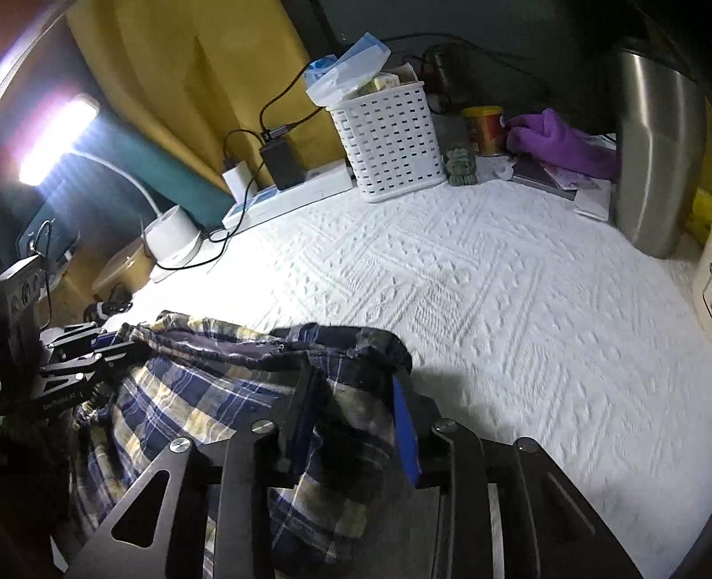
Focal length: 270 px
Find the distance between pixel column 234, row 90 and the camera. Reply in plain English.
238 millimetres.

Does pixel column 495, row 456 fall at a range of less than 100 millimetres from the camera? Write 1 for yes and 0 for no.
1

how far is it pixel column 471, row 150 to pixel column 314, row 459
Reply in plain English.
Best guess: 283 millimetres.

I'd like the distance from the camera to pixel column 427, row 520. Reply in plain English.
I'd say 86 millimetres.

Please compare pixel column 471, row 150 and pixel column 420, row 416 and say which is nearer to the camera. Reply in plain English.
Pixel column 420, row 416, it seems.

